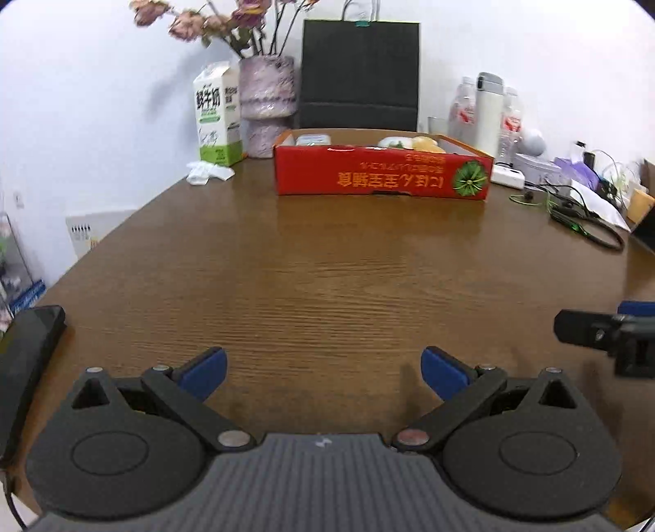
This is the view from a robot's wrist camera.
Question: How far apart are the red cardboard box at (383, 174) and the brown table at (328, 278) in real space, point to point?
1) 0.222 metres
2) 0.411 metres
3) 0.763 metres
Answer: 1) 0.222 metres

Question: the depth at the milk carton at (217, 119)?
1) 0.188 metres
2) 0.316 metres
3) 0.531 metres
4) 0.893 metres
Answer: 3) 0.531 metres

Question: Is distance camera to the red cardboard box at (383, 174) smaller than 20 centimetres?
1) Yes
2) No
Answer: 2) No

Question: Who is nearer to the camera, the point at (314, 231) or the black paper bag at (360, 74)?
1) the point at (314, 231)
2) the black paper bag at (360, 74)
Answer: 1) the point at (314, 231)

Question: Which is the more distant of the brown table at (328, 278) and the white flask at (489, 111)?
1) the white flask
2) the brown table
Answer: 1) the white flask

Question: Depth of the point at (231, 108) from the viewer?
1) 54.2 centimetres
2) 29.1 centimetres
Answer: 1) 54.2 centimetres

